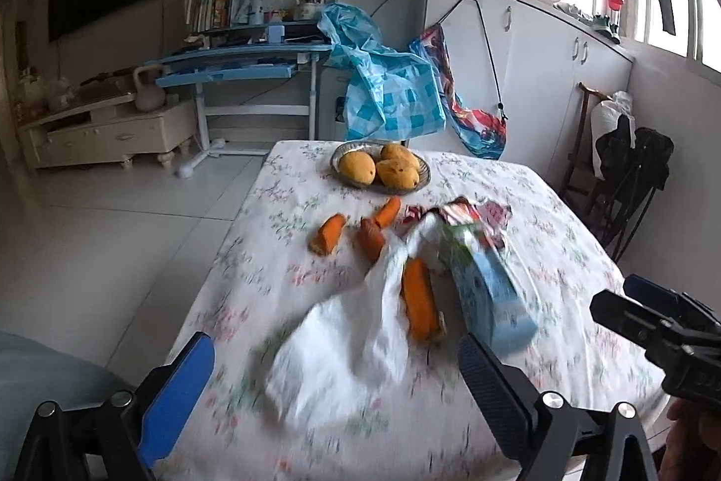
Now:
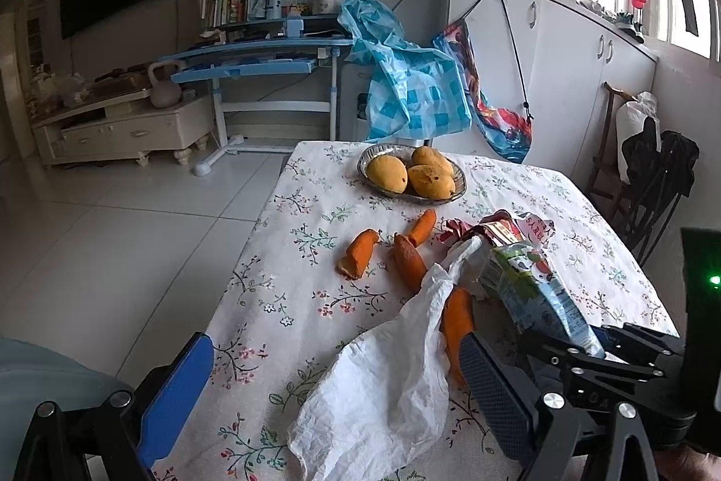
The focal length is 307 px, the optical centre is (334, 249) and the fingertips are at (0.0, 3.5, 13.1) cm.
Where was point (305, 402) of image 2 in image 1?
[280, 348]
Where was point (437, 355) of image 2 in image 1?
[396, 315]
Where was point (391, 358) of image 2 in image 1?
[354, 316]
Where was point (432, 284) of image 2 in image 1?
[388, 252]
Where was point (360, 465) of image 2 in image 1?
[327, 404]
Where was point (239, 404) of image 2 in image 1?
[223, 358]
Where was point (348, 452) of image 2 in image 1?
[316, 392]
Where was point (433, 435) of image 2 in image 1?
[394, 381]
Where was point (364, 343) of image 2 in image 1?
[331, 305]
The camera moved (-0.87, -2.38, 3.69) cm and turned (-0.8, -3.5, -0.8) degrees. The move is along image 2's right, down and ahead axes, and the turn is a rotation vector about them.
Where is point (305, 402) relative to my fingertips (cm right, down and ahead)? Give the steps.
In image 1: (280, 348)
Lens distortion: too large to triangulate
Depth by eye ~ 15.6 cm
Right of the camera ~ -1.6 cm
Down from the camera ~ 8.5 cm
Offset = (right, down, depth) - fingertips = (-1.6, 8.5, 15.6) - (0.0, 3.5, 13.1) = (-1.6, 5.0, 2.5) cm
If I closed now, would that point be between the fingertips? no
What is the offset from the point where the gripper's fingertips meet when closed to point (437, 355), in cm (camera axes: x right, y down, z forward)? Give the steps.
In image 1: (396, 315)
Lens distortion: too large to triangulate
Depth by eye ~ 19.1 cm
Right of the camera ~ 7.0 cm
Down from the camera ~ 7.2 cm
Offset = (right, down, depth) - fingertips = (7.0, 7.2, 19.1) - (0.0, 3.5, 13.1) = (7.0, 3.7, 6.0) cm
If I closed now, would that point be between the fingertips? no
